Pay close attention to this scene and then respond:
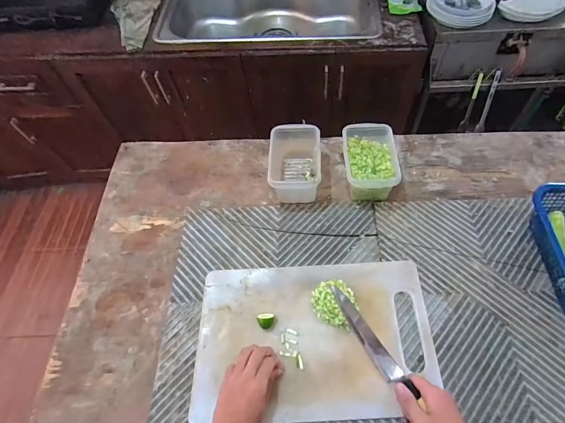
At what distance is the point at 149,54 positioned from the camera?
1.266 m

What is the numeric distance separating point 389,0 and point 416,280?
112.6 cm

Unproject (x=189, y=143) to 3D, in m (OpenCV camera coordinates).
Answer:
(-0.226, -0.168, 0.864)

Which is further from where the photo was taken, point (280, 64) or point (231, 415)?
point (280, 64)

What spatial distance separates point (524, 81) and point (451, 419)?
54.75 inches

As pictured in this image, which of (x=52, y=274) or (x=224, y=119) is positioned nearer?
(x=224, y=119)

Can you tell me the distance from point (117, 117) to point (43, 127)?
501 mm

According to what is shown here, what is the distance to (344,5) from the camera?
4.635 feet

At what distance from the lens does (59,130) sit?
5.738 feet

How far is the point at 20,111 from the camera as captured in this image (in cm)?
145.1

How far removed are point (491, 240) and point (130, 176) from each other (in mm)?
795

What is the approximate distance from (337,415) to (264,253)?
0.300 metres

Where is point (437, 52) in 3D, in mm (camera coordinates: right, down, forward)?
(552, -568, 1159)

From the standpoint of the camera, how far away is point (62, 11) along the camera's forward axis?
130.5 centimetres

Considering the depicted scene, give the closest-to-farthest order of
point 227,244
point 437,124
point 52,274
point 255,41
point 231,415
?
point 231,415 < point 227,244 < point 255,41 < point 437,124 < point 52,274

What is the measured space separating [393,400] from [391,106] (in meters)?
1.090

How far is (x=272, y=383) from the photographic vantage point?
575mm

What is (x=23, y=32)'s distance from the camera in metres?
1.361

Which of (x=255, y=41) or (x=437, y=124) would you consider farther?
(x=437, y=124)

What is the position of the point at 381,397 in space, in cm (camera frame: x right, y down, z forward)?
(15.5, 28.8, 54.5)

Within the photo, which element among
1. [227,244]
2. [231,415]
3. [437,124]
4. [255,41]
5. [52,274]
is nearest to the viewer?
[231,415]

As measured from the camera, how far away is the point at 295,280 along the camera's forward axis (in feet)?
2.172

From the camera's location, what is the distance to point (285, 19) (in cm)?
151.7
